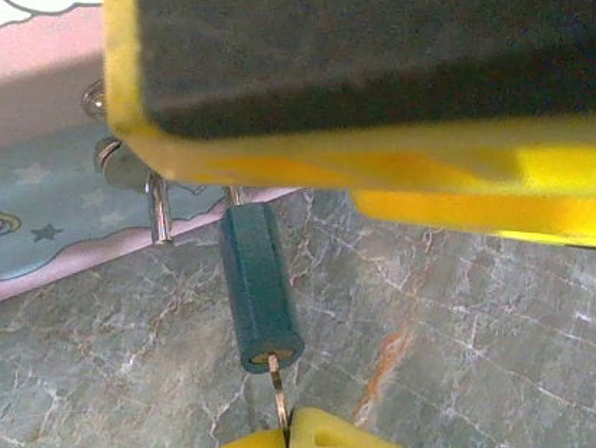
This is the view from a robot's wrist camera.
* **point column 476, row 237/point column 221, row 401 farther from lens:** Point column 476, row 237.
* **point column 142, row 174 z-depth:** 11.9 centimetres.
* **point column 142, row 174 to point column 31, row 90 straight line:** 3.1 centimetres.
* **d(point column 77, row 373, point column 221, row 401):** 3.6 centimetres.
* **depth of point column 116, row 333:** 14.2 centimetres.
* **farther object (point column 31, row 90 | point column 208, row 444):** Point column 208, row 444.
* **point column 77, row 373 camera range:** 13.6 centimetres.
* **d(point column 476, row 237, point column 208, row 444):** 9.6 centimetres.
